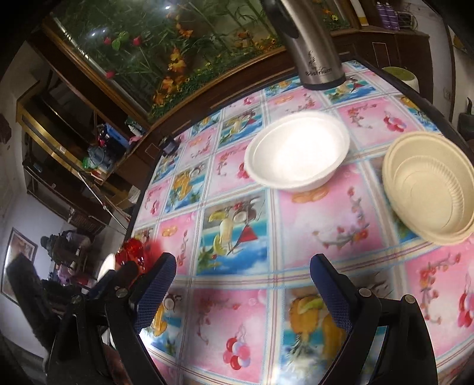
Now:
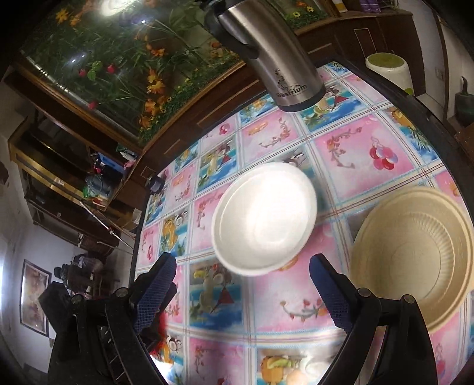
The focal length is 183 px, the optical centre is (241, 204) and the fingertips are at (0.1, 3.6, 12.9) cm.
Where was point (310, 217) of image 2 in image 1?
[341, 151]
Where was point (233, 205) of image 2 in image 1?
[266, 143]
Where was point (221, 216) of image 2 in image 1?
[254, 151]
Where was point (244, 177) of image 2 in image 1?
[277, 123]
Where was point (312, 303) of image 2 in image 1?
[346, 230]
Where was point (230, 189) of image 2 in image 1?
[262, 132]
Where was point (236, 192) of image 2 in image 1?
[269, 134]
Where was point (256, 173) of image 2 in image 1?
[288, 120]
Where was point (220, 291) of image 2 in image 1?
[241, 230]
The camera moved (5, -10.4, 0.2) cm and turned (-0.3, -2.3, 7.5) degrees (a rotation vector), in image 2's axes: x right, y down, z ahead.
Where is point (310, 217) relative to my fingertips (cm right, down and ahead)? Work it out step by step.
In image 1: (341, 151)
Lens distortion: too large to triangulate
Depth ≈ 17.8 cm
Right of the camera ≈ 7.0 cm
Down from the camera ≈ 1.4 cm
Offset = (right, down, depth) − fingertips = (7.0, 1.4, 17.8) − (0.1, 3.6, 12.9) = (6.9, -2.2, 4.9) cm
Is that point where the fingertips would close? no
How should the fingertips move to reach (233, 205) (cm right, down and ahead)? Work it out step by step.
In image 1: (266, 143)
Lens distortion: small
Without the rotation = (266, 143) rotated by (0.3, 2.3, -7.5) degrees = (265, 138)
Disparity in y = 138 − 205 = -67 px
Pixels from centre = 138 − 204 = -66 px
Depth = (focal length × move down − pixels from centre × move ahead) / disparity = (183 × (-10.4) − (-66) × 0.2) / (-67) = (-1903.2 − (-13.2)) / (-67) = -1890 / (-67) = 28.2 cm
Right of the camera ≈ -1.3 cm
Down from the camera ≈ 0.3 cm
Offset = (right, down, depth) − fingertips = (-1.3, 0.3, 28.2) − (0.1, 3.6, 12.9) = (-1.4, -3.3, 15.3) cm
Is that point where the fingertips would close? no
